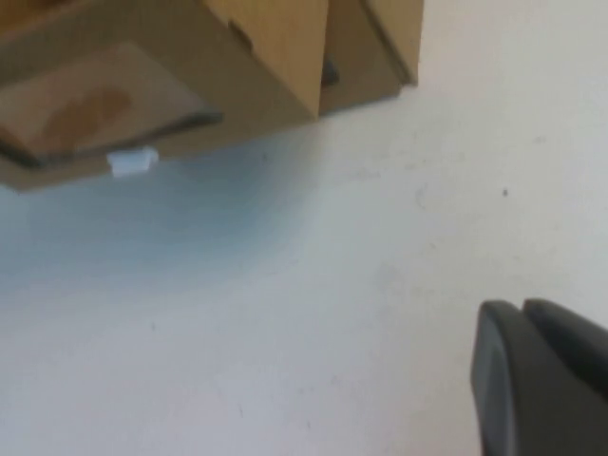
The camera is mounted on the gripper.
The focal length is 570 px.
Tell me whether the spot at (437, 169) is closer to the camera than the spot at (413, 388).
No.
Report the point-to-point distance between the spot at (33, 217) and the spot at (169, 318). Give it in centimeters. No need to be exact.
31cm.
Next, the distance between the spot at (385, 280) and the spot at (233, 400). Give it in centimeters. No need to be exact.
13cm.
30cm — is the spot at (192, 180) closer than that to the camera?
No.
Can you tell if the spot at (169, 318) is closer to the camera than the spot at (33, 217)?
Yes.
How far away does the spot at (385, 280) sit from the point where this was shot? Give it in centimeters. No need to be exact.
38cm.
